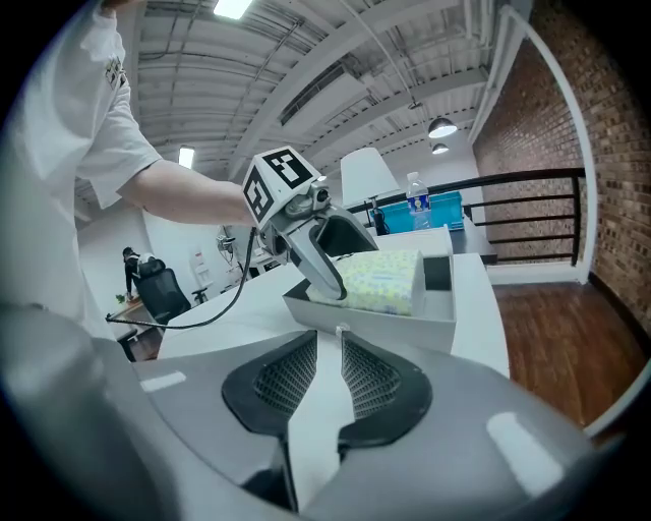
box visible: Yes.
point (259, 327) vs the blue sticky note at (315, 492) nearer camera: Can't see any blue sticky note.
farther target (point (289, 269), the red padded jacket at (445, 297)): No red padded jacket in view.
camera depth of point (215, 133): 1.70 m.
